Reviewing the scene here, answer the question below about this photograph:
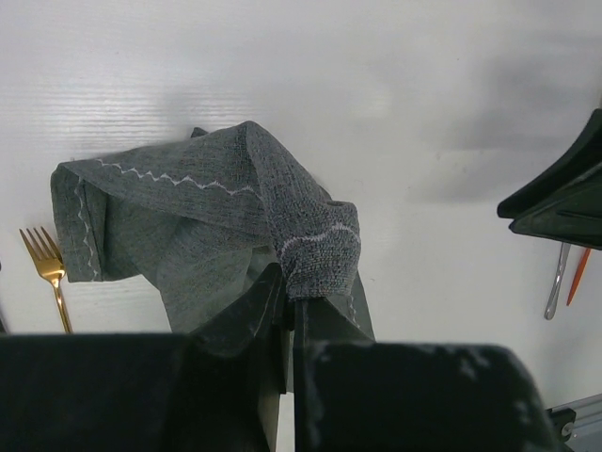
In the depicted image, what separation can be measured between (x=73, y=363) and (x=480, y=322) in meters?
0.597

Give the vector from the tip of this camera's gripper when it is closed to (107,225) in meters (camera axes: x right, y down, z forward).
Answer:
(-0.177, -0.020, 0.187)

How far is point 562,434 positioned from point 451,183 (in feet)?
1.887

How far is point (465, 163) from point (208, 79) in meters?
0.317

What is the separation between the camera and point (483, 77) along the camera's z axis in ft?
1.415

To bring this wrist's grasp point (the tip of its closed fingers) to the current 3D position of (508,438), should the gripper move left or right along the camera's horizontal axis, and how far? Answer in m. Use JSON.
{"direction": "right", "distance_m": 0.021}

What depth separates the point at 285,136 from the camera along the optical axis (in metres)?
0.380

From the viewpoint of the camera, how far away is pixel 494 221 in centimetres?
49.8

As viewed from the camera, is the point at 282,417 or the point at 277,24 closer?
the point at 282,417

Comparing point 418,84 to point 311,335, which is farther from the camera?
point 418,84

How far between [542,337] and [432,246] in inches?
11.80

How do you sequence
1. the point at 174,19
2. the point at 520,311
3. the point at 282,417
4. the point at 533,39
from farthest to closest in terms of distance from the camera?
1. the point at 520,311
2. the point at 533,39
3. the point at 174,19
4. the point at 282,417

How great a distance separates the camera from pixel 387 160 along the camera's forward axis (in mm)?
423

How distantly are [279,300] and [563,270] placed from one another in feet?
2.038

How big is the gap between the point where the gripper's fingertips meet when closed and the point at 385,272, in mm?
336

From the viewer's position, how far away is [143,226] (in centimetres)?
33.6

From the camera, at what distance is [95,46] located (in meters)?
0.310

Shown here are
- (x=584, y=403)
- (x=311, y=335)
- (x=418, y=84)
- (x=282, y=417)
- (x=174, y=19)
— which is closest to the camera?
(x=311, y=335)

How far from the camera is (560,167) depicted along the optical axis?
1.035 feet

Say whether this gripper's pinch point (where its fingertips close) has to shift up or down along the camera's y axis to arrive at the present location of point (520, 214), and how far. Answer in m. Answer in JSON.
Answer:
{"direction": "up", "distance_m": 0.030}

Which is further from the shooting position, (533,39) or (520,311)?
(520,311)

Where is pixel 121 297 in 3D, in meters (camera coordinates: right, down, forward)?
(-0.187, 0.069, 0.373)

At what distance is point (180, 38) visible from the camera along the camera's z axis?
0.327 metres

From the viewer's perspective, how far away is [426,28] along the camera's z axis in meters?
0.394

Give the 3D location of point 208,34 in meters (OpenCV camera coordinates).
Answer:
(-0.088, -0.178, 0.333)

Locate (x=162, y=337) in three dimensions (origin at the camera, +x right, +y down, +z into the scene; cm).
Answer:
(-1.3, 1.0, 3.4)

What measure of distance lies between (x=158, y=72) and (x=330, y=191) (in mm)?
207
